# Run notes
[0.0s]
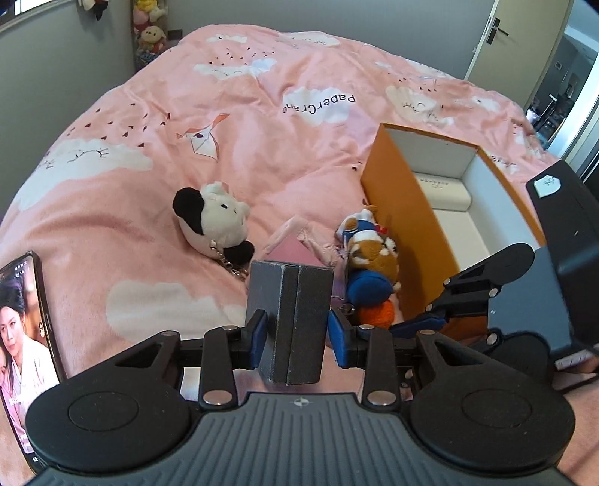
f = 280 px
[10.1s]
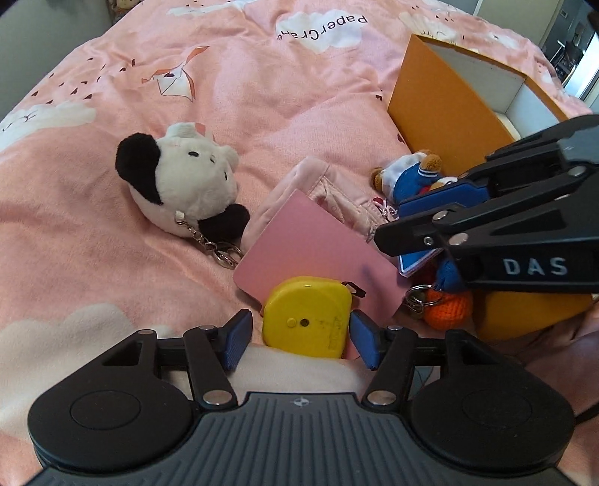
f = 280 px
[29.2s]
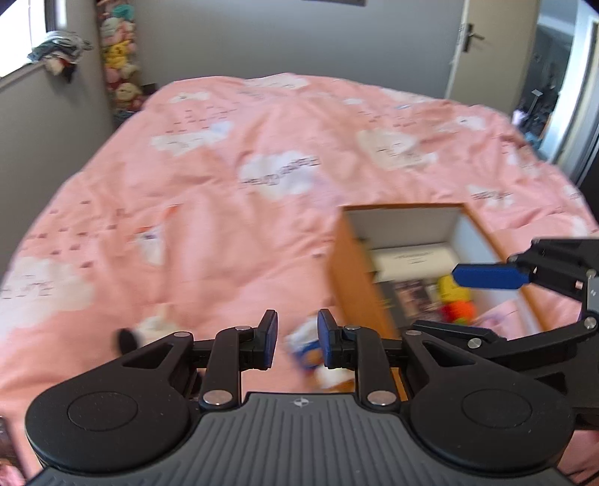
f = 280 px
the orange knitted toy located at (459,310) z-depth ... 344 millimetres
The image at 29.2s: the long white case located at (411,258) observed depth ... 410 millimetres
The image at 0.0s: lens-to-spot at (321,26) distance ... 1512 millimetres
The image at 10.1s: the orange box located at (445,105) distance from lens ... 206 millimetres
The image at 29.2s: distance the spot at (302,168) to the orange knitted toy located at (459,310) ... 372 millimetres
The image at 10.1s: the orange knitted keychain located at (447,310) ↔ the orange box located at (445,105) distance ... 181 millimetres
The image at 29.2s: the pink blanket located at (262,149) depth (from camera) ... 563 millimetres
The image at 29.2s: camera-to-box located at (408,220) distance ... 384 millimetres
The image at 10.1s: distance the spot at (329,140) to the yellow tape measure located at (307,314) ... 180 millimetres
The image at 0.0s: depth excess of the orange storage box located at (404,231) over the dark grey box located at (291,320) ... 188 millimetres
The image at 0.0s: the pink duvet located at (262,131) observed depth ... 462 millimetres
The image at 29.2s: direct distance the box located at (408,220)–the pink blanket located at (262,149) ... 342 millimetres
